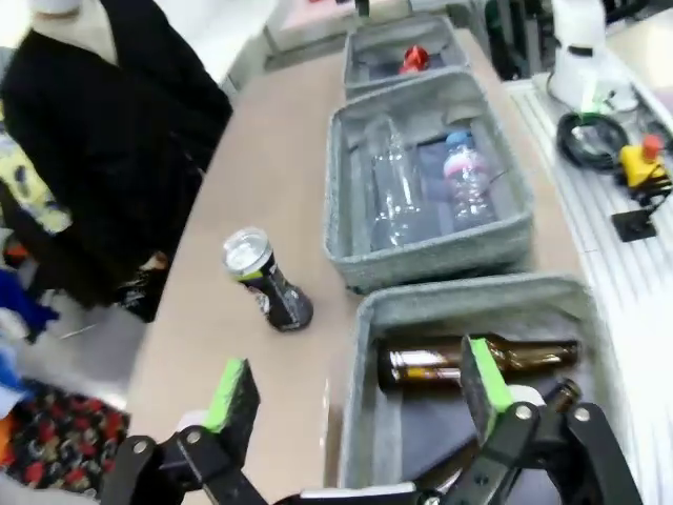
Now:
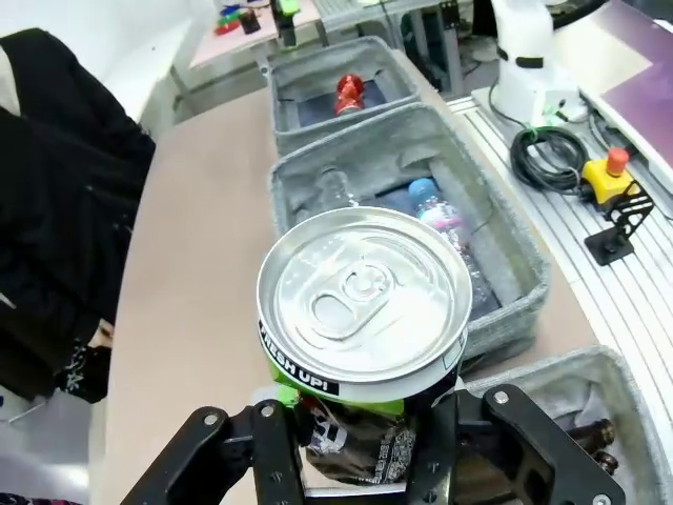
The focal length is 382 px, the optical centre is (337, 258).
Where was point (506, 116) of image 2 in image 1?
[558, 99]
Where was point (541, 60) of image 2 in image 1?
[590, 50]
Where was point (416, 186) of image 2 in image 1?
[452, 137]
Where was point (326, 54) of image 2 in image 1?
[399, 26]
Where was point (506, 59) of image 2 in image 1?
[560, 46]
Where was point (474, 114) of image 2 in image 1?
[532, 95]
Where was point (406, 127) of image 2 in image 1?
[450, 89]
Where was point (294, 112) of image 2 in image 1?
[366, 72]
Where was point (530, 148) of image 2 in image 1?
[576, 130]
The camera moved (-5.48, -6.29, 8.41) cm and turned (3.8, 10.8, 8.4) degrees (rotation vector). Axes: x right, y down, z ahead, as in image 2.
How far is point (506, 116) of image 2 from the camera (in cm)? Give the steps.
Same point in image 1: (558, 99)
Lens distortion: too large to triangulate
Depth by eye: about 70.2 cm
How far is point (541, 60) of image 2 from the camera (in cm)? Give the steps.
Same point in image 1: (590, 50)
Lens distortion: too large to triangulate
Depth by eye: about 56.8 cm
